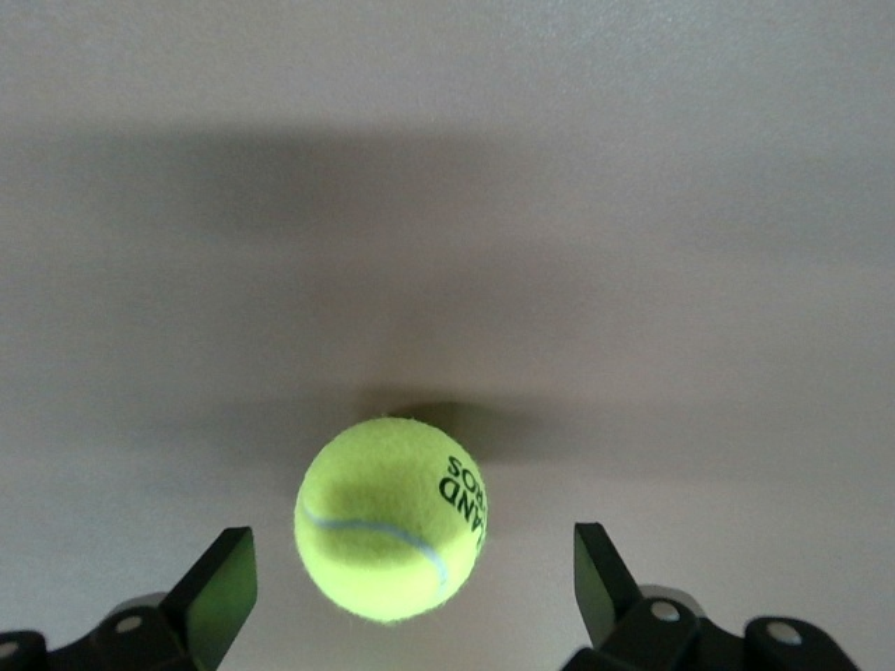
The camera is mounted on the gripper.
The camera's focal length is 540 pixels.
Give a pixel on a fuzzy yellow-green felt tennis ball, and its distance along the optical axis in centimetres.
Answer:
x=389, y=519, 15.8cm
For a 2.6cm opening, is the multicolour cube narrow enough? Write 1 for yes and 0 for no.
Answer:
I can't spot any multicolour cube.
